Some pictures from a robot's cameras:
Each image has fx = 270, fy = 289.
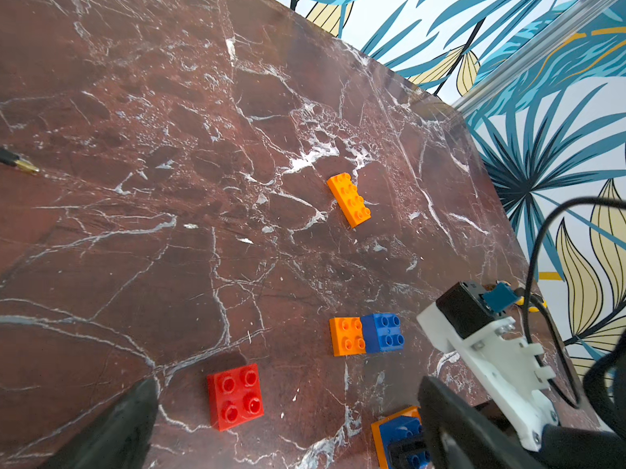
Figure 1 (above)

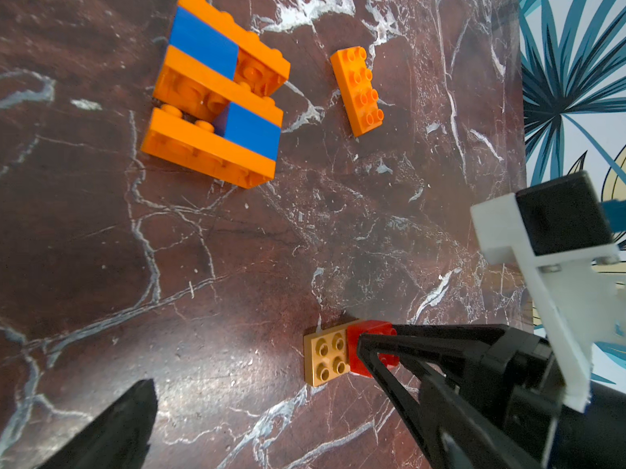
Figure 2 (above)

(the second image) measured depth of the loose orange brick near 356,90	23 cm
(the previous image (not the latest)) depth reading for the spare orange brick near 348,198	34 cm
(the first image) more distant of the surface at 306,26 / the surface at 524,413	the surface at 306,26
